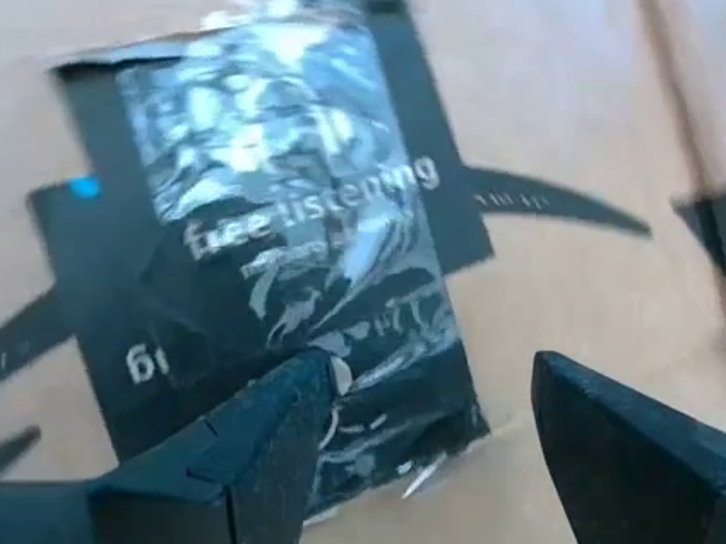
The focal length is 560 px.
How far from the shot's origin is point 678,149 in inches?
6.08

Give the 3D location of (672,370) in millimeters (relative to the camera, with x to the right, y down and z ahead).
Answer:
(82, 26, 146)

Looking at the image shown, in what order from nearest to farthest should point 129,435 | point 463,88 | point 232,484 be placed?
point 232,484 < point 129,435 < point 463,88

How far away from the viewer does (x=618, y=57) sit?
0.499 feet

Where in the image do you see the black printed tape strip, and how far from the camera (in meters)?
(290, 230), 0.114 meters

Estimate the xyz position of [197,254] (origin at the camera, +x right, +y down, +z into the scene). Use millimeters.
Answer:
(-32, -3, 109)

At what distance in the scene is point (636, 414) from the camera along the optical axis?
75 millimetres

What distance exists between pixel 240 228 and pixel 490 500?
3.36 inches

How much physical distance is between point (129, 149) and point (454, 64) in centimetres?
8.0

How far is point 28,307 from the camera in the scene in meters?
0.10

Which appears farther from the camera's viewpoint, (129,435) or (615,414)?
(129,435)

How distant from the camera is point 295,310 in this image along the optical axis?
0.11m

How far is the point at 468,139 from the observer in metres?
0.14

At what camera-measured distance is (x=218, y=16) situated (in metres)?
0.12

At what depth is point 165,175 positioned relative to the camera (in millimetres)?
109

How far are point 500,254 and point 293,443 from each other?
2.94 inches

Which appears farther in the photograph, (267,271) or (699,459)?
(267,271)

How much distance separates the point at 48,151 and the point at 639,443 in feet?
0.36
